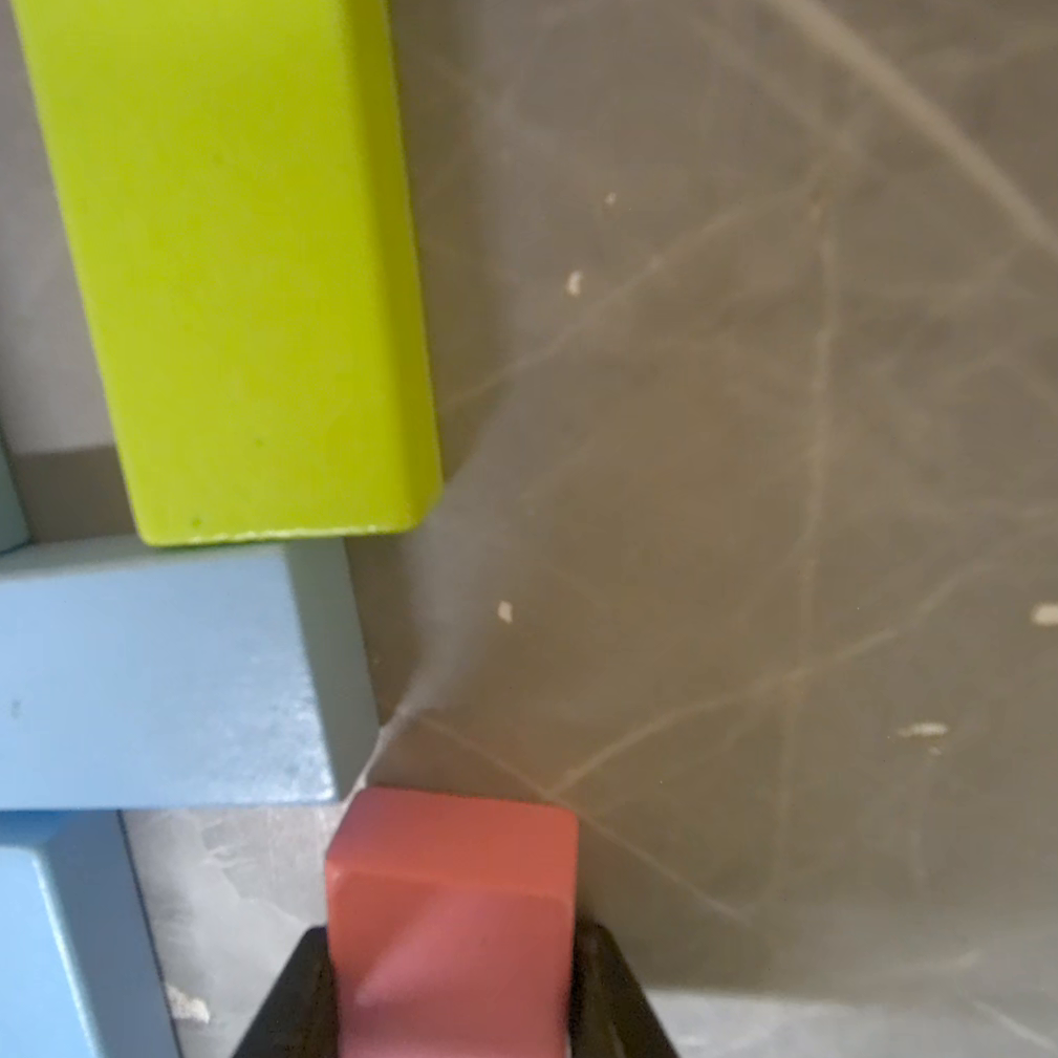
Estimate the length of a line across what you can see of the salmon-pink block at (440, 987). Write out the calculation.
Real span ≈ 2.8 cm
Edge pixels: (338, 987), (568, 987)
Span in the image = 568 − 338 = 230 px
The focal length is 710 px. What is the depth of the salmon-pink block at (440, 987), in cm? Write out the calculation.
Depth = focal length × real span ÷ span in the image = 710 × 2.8 ÷ 230 = 8.6 cm
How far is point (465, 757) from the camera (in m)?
0.090
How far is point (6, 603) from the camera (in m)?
0.080
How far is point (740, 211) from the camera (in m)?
0.067
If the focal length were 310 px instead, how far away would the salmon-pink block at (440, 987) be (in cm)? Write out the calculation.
Depth = focal length × real span ÷ span in the image = 310 × 2.8 ÷ 230 = 3.8 cm
